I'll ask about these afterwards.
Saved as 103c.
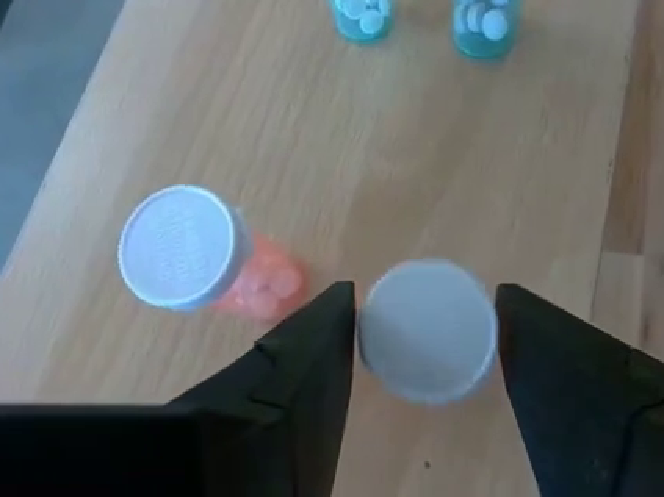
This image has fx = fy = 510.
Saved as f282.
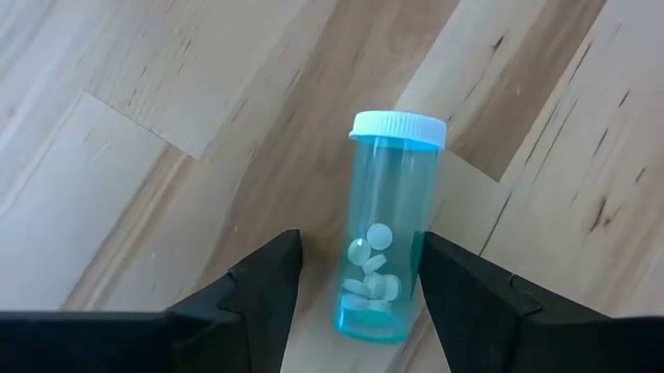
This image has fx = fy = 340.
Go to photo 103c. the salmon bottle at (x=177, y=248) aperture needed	23 mm
